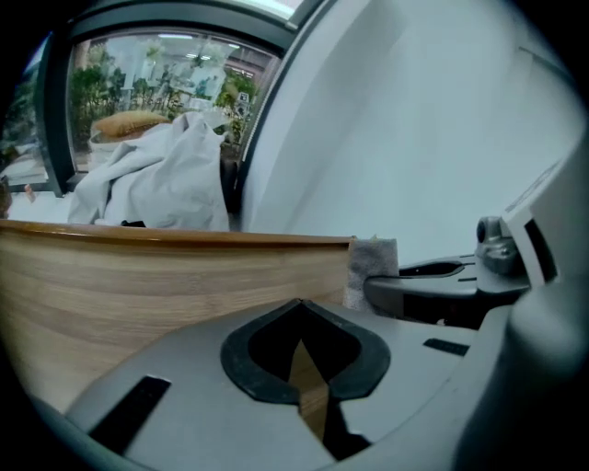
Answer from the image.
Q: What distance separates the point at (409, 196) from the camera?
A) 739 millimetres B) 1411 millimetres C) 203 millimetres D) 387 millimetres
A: C
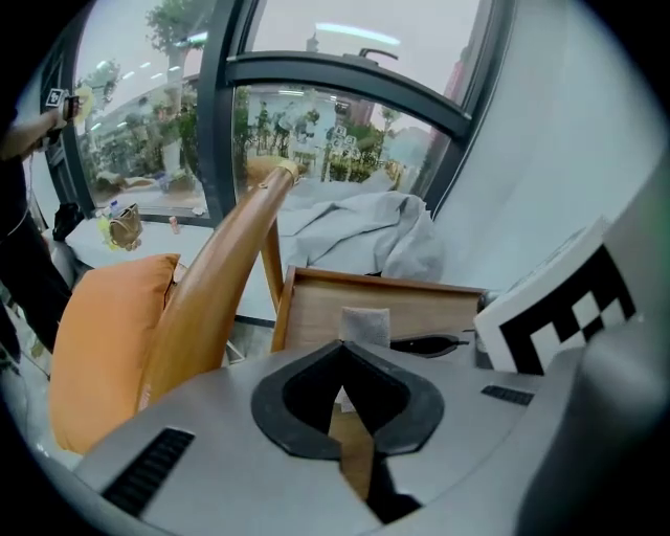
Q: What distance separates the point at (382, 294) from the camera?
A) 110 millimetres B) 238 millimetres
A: B
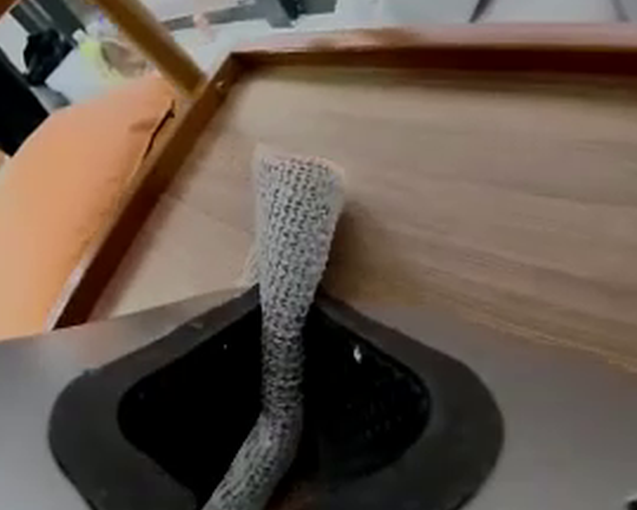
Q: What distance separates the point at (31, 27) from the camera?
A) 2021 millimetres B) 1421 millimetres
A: B
